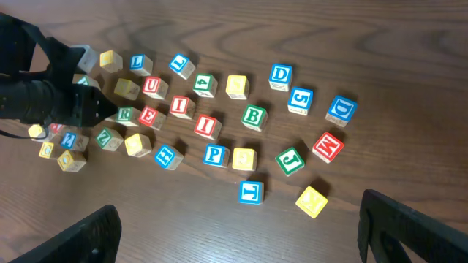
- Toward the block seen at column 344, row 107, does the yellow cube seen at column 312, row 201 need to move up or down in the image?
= up
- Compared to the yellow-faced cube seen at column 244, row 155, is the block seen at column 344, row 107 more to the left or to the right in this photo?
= right
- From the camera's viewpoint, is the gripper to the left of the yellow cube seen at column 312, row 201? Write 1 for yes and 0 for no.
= 1
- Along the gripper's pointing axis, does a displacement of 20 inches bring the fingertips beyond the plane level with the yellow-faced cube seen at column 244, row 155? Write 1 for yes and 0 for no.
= 1
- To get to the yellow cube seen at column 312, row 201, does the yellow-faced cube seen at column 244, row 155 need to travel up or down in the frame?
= down
